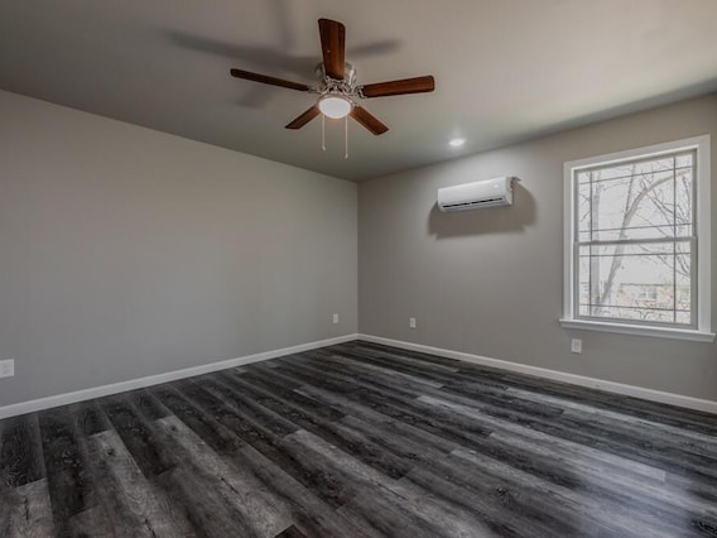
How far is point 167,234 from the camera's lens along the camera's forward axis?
11.5ft

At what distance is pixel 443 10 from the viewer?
1833 millimetres

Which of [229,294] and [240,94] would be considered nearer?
[240,94]

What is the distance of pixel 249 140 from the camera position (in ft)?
12.0

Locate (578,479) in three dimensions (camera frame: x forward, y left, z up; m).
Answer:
(1.83, -1.17, -1.12)

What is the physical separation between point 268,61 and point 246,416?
2512 millimetres

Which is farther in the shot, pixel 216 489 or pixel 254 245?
pixel 254 245

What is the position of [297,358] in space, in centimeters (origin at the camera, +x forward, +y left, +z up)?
(430, 74, -109)

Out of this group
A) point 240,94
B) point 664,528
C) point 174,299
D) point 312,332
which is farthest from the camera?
point 312,332

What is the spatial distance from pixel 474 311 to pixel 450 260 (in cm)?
67

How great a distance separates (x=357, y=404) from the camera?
113 inches

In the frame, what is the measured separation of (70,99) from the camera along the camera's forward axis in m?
2.81

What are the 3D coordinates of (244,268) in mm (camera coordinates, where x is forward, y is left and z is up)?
(4084, 1316, 6)

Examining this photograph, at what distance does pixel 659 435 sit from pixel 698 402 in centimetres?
73

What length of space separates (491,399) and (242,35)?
125 inches

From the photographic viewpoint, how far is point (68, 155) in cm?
297

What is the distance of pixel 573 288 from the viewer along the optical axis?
332 cm

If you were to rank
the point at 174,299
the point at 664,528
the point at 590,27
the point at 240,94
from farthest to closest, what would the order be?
the point at 174,299, the point at 240,94, the point at 590,27, the point at 664,528

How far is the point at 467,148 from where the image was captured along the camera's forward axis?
383 cm

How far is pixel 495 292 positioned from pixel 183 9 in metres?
3.52

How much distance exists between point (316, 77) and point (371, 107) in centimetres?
58

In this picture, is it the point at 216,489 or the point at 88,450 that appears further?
the point at 88,450

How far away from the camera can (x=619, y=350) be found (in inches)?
118
